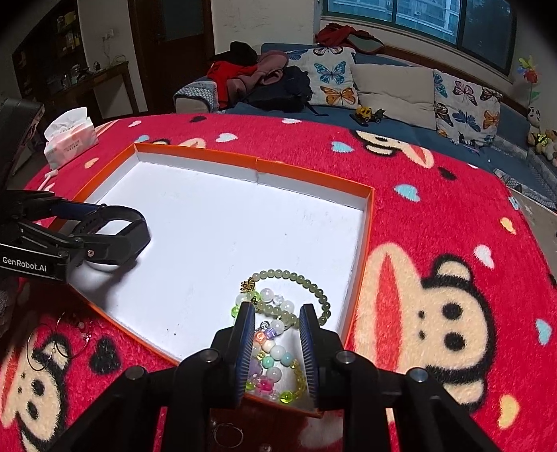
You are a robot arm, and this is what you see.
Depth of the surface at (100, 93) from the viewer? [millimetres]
1951 mm.
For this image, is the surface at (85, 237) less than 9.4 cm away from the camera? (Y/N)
N.
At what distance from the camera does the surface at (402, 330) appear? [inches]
5.9 in.
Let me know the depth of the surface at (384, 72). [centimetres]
125.0 cm.
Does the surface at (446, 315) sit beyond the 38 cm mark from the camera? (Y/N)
N.
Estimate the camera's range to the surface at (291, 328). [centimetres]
15.3 cm.
